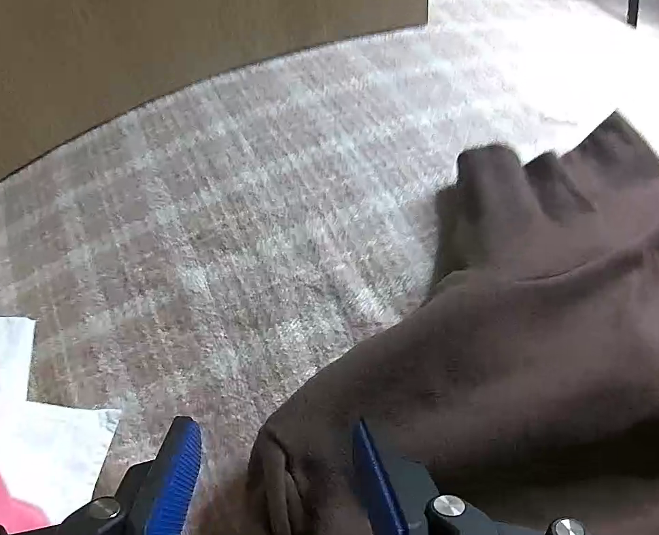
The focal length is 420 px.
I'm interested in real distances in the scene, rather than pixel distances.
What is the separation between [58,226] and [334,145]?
0.178m

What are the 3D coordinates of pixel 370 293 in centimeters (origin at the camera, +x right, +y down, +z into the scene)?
(2.1, 1.3, 21.2)

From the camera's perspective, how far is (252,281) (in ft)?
0.691

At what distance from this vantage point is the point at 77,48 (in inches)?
6.89

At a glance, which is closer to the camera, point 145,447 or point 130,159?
point 145,447

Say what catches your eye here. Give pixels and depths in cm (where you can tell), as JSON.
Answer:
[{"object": "tall tan panel", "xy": [79, 26], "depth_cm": 16.6}, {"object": "dark brown garment", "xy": [589, 366]}, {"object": "plaid rug", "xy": [250, 195], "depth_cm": 23.1}]

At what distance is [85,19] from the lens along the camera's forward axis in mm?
165

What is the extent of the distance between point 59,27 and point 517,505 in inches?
12.65

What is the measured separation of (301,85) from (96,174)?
5.79 inches

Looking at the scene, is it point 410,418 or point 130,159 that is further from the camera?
point 130,159

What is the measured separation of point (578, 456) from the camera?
0.150 meters

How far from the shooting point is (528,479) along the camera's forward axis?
15.1 centimetres

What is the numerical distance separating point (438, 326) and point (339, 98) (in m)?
0.170

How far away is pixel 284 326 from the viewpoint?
0.664 ft

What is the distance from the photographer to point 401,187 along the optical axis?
0.781 ft

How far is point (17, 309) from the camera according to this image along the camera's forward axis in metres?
0.195

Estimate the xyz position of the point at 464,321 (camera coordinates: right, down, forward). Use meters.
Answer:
(0.058, 0.022, 0.171)
